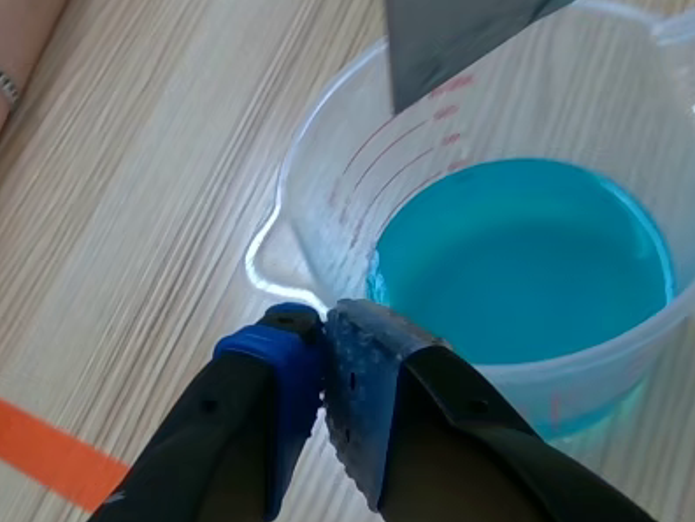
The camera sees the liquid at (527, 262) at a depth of 20.8 cm.
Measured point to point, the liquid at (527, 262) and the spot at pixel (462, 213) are 2.4 cm apart.
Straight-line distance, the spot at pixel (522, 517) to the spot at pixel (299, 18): 27.7 cm.
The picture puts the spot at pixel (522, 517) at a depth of 7.2 cm.
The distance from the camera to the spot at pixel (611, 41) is 15.9 cm.
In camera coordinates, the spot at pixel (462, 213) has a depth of 21.3 cm.
